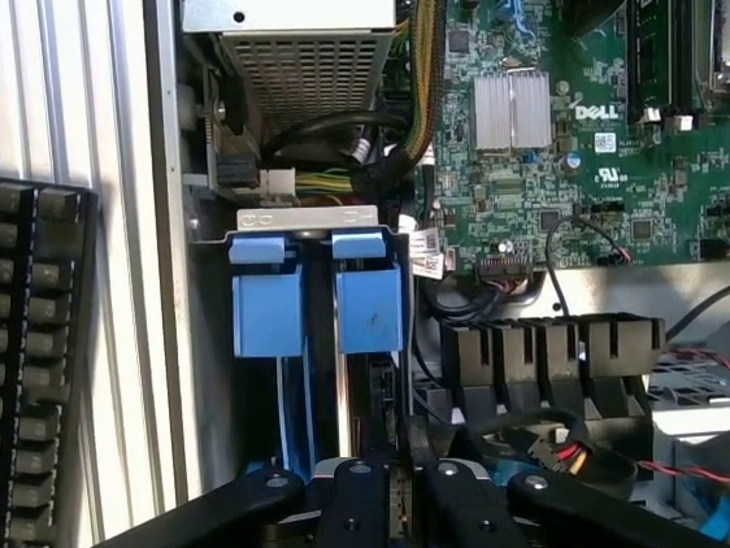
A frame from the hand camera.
The disk at x=368, y=349: more than 8.8 cm from the lens or not?
A) No B) Yes
B)
Distance from the point at x=703, y=208 to the disk at x=368, y=349?
A) 40 cm B) 27 cm
B)
What distance is the keyboard at x=9, y=374 from the camera at?
A) 11 cm B) 44 cm C) 28 cm D) 18 cm
C)
Give the 3D distance separating the keyboard at x=9, y=374 and the point at x=179, y=133.
A) 14 cm B) 22 cm
B)
Let me know the depth of the point at x=560, y=183.
A) 66 cm B) 31 cm
B)
Who is nearer to the camera, the point at x=444, y=282 or the point at x=179, y=133?
A) the point at x=444, y=282 B) the point at x=179, y=133
B)
Depth reading at the point at x=290, y=374?
A) 4 cm B) 19 cm C) 11 cm D) 7 cm
B)
What's the spatial distance between the point at x=560, y=183 and the point at x=374, y=536?
A) 18 cm B) 27 cm
B)
